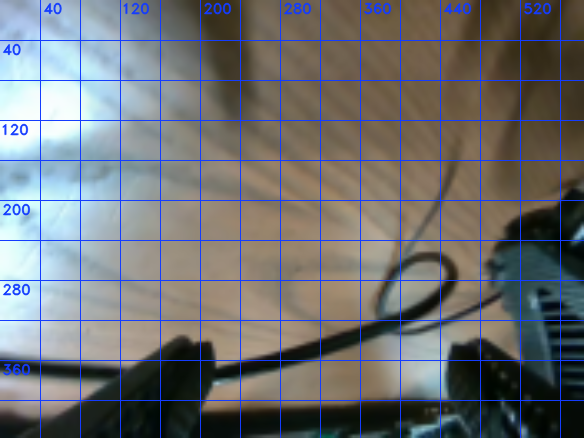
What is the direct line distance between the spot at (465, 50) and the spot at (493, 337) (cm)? 36.4cm
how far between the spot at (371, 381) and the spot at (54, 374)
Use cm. 27.8cm
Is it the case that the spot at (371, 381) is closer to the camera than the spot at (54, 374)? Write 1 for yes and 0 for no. 0
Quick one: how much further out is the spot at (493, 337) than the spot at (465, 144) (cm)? 24.2cm
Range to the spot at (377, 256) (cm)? 20.1cm
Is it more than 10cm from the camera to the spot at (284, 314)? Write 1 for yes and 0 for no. 1
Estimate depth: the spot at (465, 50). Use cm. 11.9cm
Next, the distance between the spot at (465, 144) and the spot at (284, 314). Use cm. 13.0cm
